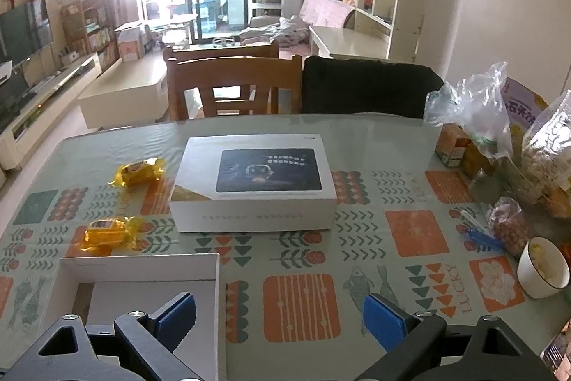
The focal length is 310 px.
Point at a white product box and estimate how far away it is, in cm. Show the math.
Pixel: (233, 182)
Edges: (173, 185), (333, 181)
Apparent span = √((333 - 173)² + (185 - 181)²) = 160 px
Actual span ≈ 24.9 cm
Depth = focal length · actual span / apparent span = 310 · 24.9 / 160 = 48.2 cm
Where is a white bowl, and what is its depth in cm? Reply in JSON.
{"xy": [532, 281], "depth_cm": 37.2}
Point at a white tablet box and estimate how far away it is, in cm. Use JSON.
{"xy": [112, 286], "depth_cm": 40.1}
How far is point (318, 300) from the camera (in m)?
0.410
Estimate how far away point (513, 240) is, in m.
0.439
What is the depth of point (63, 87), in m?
2.416
